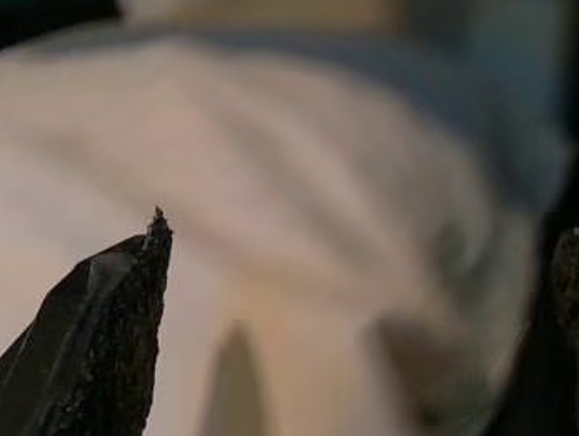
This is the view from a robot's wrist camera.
The z-distance from the camera to the spot at (301, 331) is 6.1 inches.
Seen from the camera, the spot at (166, 264) lies at a depth of 4.3 inches.
The distance between the lens and the spot at (279, 415) is 5.6 inches.
